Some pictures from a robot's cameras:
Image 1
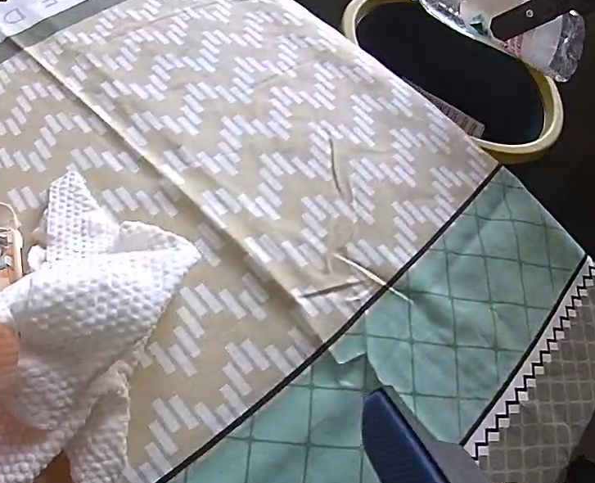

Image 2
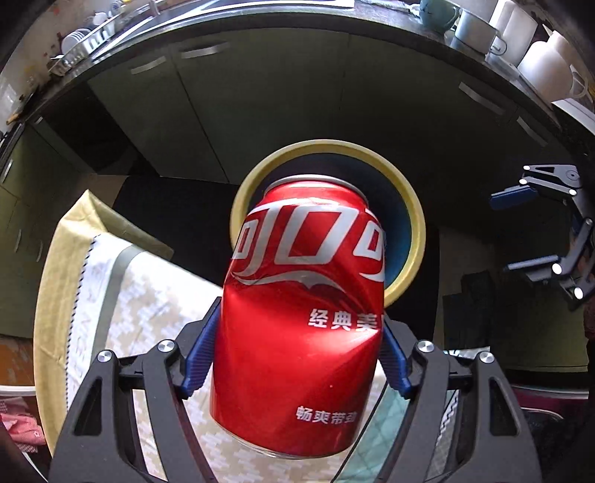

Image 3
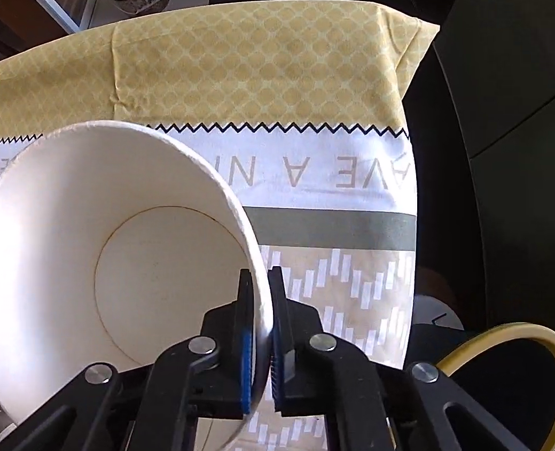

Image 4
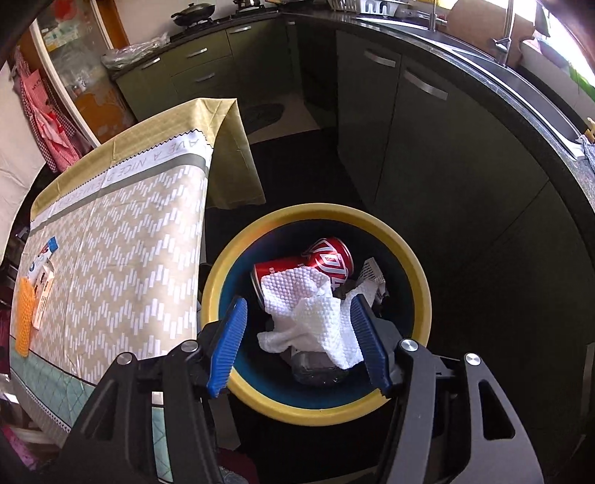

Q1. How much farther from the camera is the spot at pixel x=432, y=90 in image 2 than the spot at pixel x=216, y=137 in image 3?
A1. 12.8 cm.

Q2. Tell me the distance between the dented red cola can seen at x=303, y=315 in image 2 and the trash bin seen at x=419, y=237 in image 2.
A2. About 21.9 cm.

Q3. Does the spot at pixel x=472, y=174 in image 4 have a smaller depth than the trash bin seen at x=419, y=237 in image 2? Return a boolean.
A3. False

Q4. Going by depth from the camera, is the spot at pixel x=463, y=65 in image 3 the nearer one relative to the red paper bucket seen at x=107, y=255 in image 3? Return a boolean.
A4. False

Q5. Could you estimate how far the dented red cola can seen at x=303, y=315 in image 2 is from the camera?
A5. About 7.5 cm.

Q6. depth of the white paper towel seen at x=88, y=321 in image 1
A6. About 15.6 cm.

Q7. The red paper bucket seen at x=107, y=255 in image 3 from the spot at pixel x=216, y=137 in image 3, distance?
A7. About 9.7 cm.

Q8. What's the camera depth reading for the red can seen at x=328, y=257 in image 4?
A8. About 24.2 cm.

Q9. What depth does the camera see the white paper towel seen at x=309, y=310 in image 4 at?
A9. About 20.5 cm.

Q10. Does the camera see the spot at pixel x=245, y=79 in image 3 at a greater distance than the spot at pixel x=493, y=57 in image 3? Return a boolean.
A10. False

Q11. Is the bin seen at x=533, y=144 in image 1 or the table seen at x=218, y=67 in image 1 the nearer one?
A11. The table.

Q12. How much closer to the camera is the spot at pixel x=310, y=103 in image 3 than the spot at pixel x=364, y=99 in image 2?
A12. 22.0 cm.

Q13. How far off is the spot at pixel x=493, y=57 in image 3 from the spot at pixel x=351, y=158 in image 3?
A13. About 67.6 cm.

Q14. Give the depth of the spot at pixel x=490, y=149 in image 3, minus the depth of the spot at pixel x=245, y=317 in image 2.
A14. 59.6 cm.

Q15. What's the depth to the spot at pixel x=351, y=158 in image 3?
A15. About 18.8 cm.

